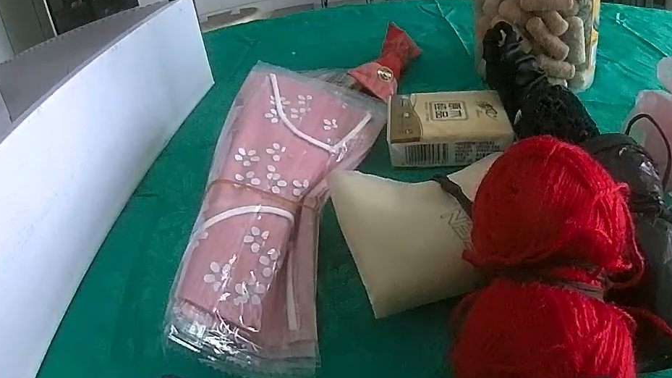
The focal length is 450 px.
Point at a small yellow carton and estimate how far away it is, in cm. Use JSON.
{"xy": [450, 127], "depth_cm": 26.0}
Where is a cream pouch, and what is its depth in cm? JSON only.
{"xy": [414, 246], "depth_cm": 18.4}
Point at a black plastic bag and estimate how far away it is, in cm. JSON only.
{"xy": [667, 275], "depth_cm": 14.5}
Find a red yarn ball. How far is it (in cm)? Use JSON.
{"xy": [544, 304], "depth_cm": 12.5}
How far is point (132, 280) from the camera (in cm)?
22.6
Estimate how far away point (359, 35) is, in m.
0.47
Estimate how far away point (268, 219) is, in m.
0.20
